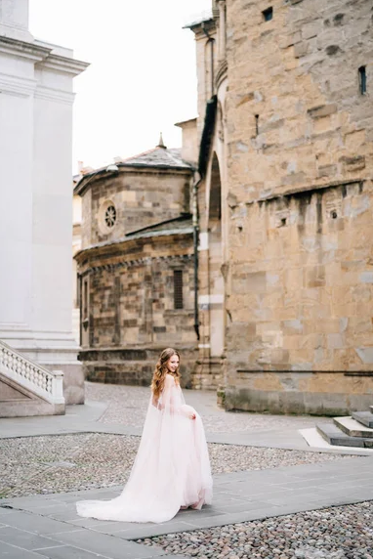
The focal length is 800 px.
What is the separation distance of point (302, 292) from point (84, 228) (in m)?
24.8

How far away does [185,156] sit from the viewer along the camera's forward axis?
39557mm

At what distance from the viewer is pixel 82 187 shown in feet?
138

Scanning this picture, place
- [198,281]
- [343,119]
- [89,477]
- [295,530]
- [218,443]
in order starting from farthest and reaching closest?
[198,281] → [343,119] → [218,443] → [89,477] → [295,530]

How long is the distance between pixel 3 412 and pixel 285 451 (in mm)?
8509

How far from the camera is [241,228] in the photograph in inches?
801

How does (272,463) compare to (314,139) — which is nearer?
(272,463)

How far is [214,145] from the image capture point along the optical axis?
28425 millimetres

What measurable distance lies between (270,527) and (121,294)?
30.6 m

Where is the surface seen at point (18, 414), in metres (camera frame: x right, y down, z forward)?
(-3.85, 3.09, 18.19)

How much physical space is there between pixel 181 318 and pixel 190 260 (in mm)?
2539

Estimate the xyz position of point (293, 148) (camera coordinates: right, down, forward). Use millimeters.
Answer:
(2595, -3187, 19281)

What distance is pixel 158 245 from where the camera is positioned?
35.4 m

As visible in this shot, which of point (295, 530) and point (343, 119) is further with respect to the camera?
point (343, 119)

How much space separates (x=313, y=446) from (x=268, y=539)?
6628 millimetres

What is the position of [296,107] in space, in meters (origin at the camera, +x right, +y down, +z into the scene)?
(2.67, -4.19, 19.29)

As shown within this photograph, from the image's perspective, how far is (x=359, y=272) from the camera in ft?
58.6

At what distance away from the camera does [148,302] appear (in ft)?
116

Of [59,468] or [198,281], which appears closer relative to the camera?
[59,468]

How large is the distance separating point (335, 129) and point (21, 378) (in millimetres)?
9287

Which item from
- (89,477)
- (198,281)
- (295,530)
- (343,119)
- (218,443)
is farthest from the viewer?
(198,281)

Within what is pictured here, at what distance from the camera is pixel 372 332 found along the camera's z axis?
17513mm

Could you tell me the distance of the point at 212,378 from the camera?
3225 cm
